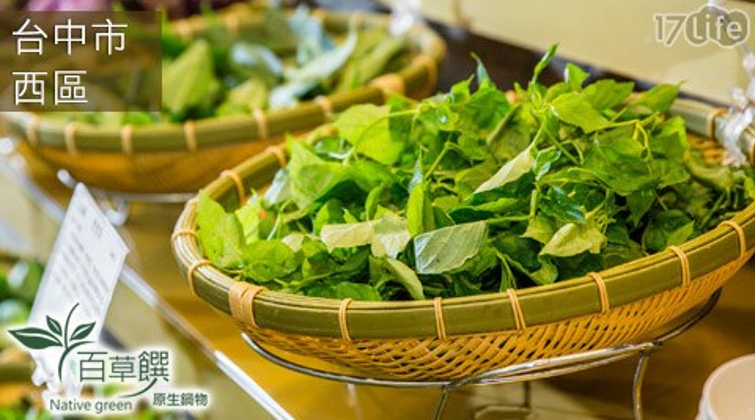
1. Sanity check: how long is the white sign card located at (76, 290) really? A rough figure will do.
14 centimeters.
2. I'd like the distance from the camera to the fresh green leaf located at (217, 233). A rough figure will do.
112 centimeters.
